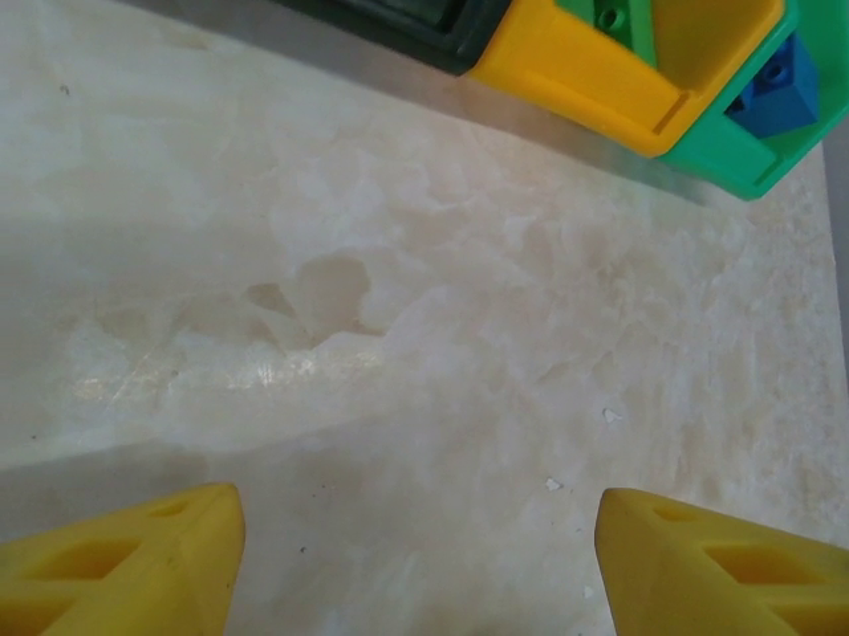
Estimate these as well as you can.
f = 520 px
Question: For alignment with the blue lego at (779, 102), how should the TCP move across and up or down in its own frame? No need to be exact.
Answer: right by 0.18 metres, up by 0.06 metres

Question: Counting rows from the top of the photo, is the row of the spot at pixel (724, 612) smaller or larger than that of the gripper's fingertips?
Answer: larger

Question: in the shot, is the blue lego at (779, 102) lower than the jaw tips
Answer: no

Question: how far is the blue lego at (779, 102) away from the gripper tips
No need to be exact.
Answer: 0.28 metres

